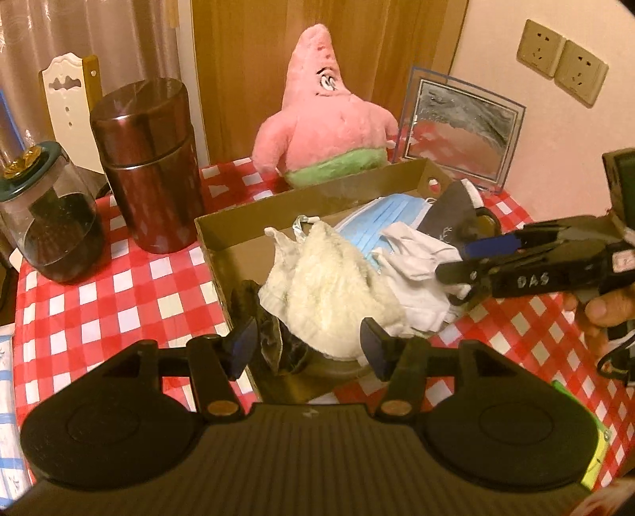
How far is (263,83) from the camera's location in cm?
38.8

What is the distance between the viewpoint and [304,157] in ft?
1.148

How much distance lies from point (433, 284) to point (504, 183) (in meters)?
0.383

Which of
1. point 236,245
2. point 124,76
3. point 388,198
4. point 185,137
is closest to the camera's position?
point 185,137

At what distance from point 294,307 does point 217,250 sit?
153 millimetres

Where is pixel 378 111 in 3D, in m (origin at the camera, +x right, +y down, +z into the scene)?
(0.099, -0.205, 0.392)

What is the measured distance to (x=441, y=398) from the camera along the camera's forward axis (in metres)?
0.258

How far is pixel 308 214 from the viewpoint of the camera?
0.377 metres

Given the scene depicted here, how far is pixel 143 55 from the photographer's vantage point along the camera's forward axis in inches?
32.23

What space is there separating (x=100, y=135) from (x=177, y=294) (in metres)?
0.194

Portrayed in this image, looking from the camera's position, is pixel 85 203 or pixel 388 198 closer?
pixel 85 203

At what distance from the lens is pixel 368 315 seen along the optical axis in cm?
20.5

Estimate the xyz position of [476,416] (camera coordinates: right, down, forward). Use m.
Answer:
(0.036, 0.036, 0.050)

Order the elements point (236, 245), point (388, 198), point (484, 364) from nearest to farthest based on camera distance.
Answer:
point (484, 364), point (236, 245), point (388, 198)

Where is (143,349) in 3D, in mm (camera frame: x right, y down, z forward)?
(-54, 32, 82)

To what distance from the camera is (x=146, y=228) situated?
0.312 m

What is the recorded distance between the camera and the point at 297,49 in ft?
1.126

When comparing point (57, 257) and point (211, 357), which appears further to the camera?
point (57, 257)

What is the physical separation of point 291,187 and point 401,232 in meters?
0.193

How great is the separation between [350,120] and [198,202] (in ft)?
0.698

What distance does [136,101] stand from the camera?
0.225 meters

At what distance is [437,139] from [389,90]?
0.145 metres

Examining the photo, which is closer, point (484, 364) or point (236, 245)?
point (484, 364)
